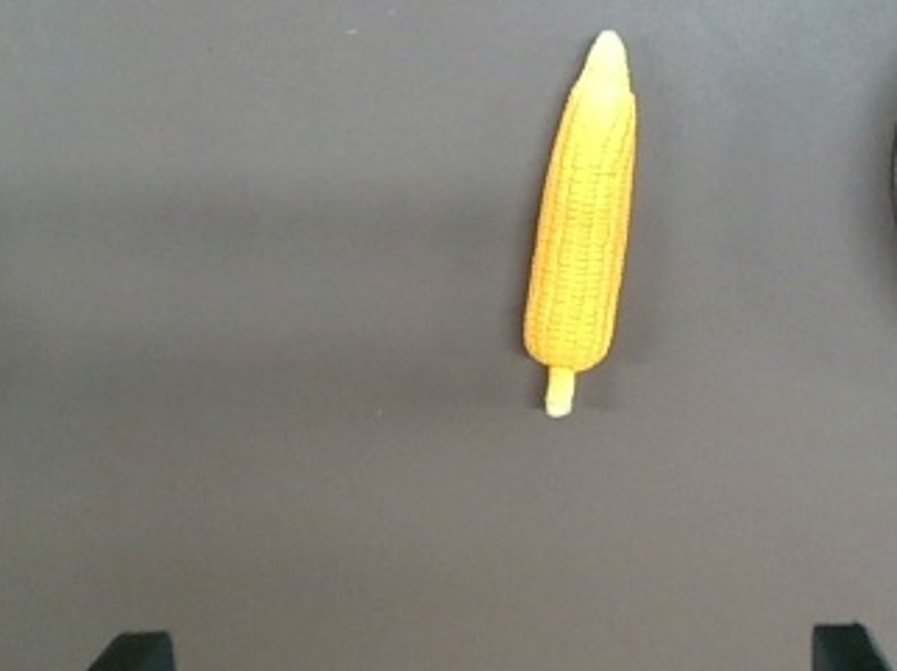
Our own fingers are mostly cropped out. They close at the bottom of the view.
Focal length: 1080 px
In the gripper frame, the vertical correction needed to align with the corn is 0.031 m up.
With the gripper as reference, the corn sits to the right.
The corn lies at roughly 0.563 m from the camera.
